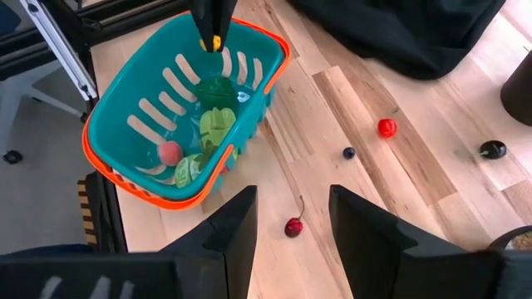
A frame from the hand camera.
How far away from the fingertips is the dark red cherry located at (x=293, y=226)? Answer: 21.8 cm.
